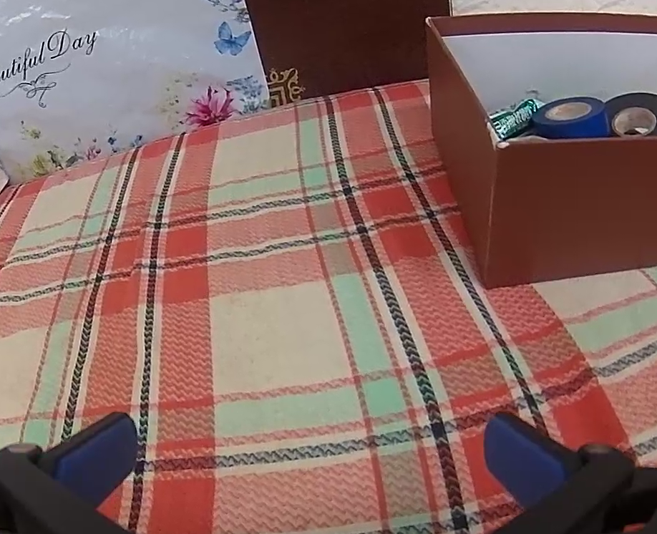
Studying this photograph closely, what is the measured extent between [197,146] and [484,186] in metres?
0.31

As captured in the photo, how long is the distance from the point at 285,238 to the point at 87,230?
7.21 inches

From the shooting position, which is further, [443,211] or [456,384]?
[443,211]

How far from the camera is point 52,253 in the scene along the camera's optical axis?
411 millimetres

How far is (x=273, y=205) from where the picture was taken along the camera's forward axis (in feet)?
1.35

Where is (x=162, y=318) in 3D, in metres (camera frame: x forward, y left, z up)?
(0.336, 0.108, -0.033)

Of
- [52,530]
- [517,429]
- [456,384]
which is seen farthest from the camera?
[456,384]

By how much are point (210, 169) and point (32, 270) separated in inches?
7.10

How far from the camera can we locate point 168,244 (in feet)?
1.30

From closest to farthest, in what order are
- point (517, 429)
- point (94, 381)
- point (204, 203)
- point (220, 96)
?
1. point (517, 429)
2. point (94, 381)
3. point (204, 203)
4. point (220, 96)

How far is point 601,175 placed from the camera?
0.25m

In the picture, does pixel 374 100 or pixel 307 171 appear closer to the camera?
pixel 307 171

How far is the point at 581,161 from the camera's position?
0.814 feet

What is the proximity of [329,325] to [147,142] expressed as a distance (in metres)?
0.36

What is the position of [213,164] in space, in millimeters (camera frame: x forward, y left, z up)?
(469, 103, 93)

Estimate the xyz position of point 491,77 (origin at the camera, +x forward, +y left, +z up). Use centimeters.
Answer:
(40.2, -13.3, 15.4)

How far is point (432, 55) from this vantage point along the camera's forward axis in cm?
37.3

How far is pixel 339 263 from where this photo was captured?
0.35m

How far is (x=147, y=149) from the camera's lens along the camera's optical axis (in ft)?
1.71

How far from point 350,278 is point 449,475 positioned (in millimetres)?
148

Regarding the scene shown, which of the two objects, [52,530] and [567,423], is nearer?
[52,530]

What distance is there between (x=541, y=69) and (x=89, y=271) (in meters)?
0.40

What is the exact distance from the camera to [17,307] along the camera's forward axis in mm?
369
